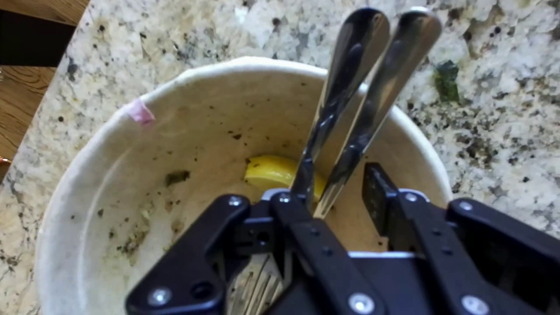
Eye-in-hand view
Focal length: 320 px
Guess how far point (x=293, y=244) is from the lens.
10 centimetres
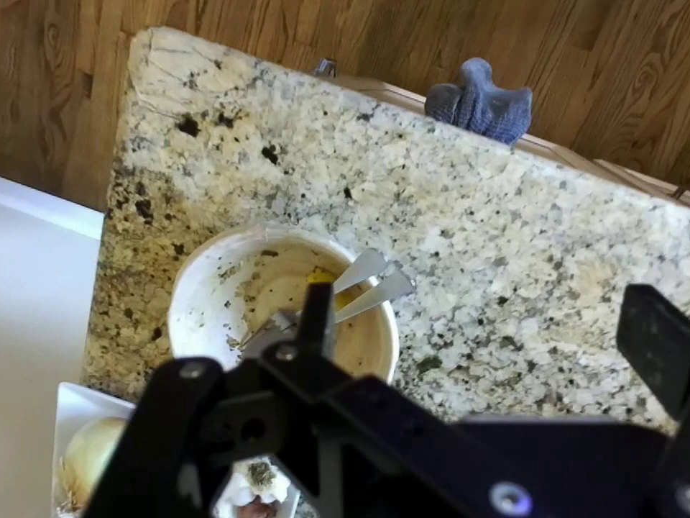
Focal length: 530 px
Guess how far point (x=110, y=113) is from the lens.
154 centimetres
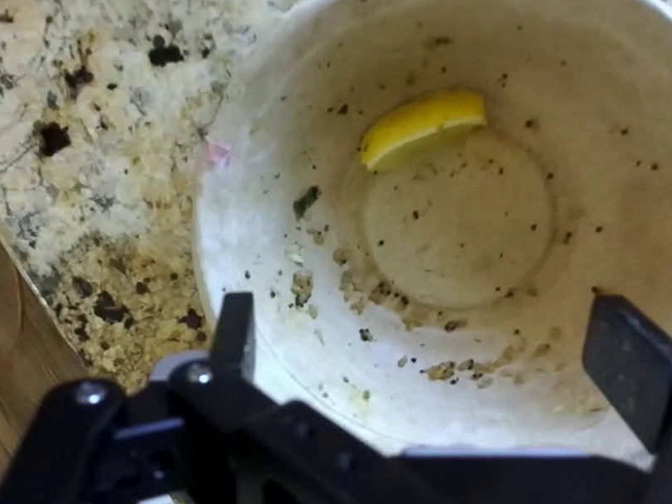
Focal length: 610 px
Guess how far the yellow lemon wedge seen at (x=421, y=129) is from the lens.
26 centimetres
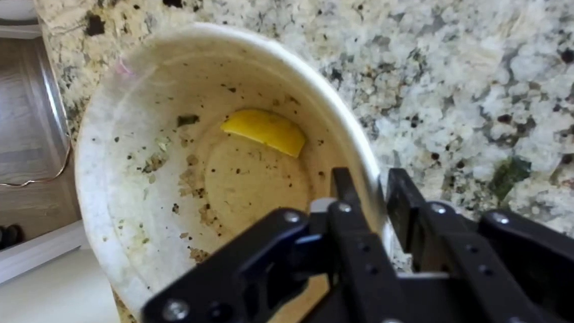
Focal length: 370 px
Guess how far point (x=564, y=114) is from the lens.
18 centimetres
